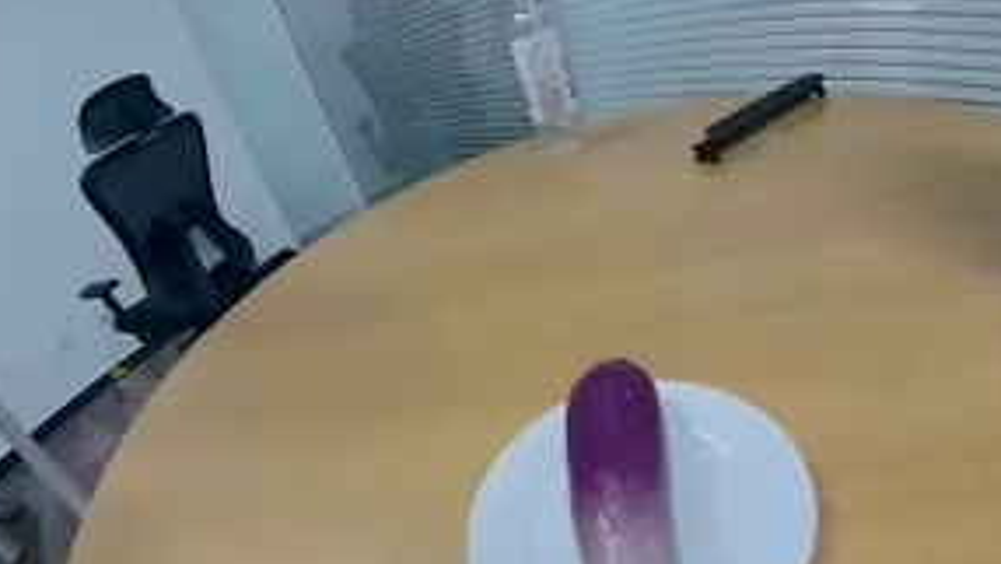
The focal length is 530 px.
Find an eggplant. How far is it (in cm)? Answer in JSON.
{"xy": [617, 429], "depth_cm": 22.1}
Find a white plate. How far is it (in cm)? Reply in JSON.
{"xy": [740, 485], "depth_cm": 22.4}
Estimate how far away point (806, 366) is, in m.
0.28
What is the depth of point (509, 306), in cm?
42.2
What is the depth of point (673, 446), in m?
0.25
